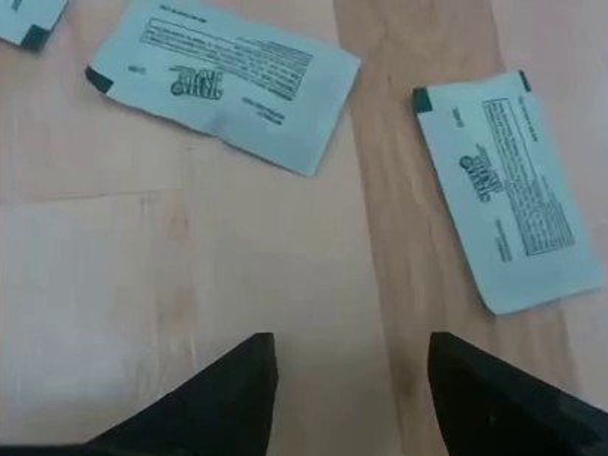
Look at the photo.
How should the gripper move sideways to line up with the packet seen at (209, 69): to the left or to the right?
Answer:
Left.
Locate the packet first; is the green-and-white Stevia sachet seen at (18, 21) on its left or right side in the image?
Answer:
Left.
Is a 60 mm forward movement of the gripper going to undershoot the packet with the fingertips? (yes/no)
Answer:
No.
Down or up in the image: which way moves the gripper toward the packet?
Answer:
Up.
